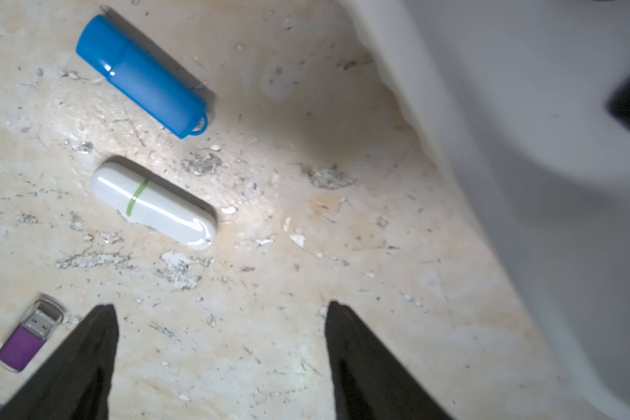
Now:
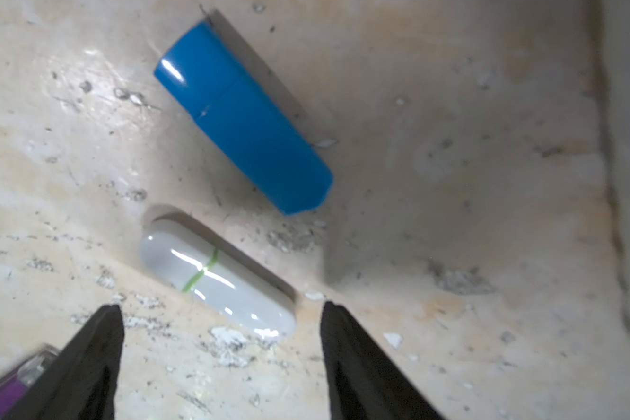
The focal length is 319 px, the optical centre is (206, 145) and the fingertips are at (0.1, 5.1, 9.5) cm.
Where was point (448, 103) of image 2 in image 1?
[270, 43]
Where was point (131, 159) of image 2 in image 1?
[77, 120]
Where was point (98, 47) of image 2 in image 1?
[43, 44]
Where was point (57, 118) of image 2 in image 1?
[25, 99]
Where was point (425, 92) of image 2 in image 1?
[253, 38]
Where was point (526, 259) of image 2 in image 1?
[367, 151]
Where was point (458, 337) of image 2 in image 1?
[345, 229]
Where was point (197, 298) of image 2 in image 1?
[145, 228]
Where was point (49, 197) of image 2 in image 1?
[27, 160]
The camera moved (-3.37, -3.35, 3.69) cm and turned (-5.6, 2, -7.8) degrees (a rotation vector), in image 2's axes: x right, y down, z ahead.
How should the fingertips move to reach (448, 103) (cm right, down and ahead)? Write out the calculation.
In image 1: (270, 43)
Lens distortion: small
Without the rotation = (270, 43) rotated by (5.6, -2, 7.8) degrees = (276, 18)
Disparity in x = 276 - 448 = -172 px
Pixels from centre = 276 - 206 = 70 px
Depth = (focal length · move right - pixels from centre · move ahead) / disparity = (319 · (-3.37) - 70 · 3.69) / (-172) = (-1075.03 - 258.3) / (-172) = -1333.33 / (-172) = 7.8 cm
Right of the camera = (x - centre x) · depth / focal length = (448 - 206) · 7.8 / 319 = 5.9 cm
Down from the camera = (y - centre y) · depth / focal length = (103 - 145) · 7.8 / 319 = -1.0 cm
Offset = (right, down, depth) - fingertips = (5.9, -1.0, 7.8) - (0.1, 5.1, 9.5) = (5.8, -6.1, -1.7) cm
Would closing now pinch that exact spot? no
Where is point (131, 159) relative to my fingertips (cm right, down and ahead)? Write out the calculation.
In image 1: (77, 120)
Lens distortion: small
Without the rotation = (77, 120) rotated by (5.6, -2, 7.8) degrees = (69, 69)
Disparity in y = 69 - 159 = -90 px
Pixels from centre = 69 - 145 = -76 px
Depth = (focal length · move down - pixels from centre · move ahead) / disparity = (319 · (-3.35) - (-76) · 3.69) / (-90) = (-1068.65 - (-280.44)) / (-90) = -788.21 / (-90) = 8.8 cm
Right of the camera = (x - centre x) · depth / focal length = (131 - 206) · 8.8 / 319 = -2.1 cm
Down from the camera = (y - centre y) · depth / focal length = (159 - 145) · 8.8 / 319 = 0.4 cm
Offset = (right, down, depth) - fingertips = (-2.1, 0.4, 8.8) - (0.1, 5.1, 9.5) = (-2.2, -4.7, -0.7) cm
Would closing now pinch that exact spot? no
